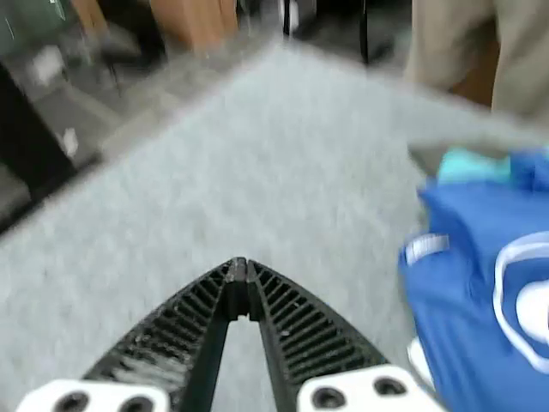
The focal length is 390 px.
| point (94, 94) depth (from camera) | 190cm. |
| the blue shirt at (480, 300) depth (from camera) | 29cm. |
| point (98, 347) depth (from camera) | 38cm. |
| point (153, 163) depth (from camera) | 49cm. |
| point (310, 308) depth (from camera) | 10cm. |
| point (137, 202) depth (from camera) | 46cm. |
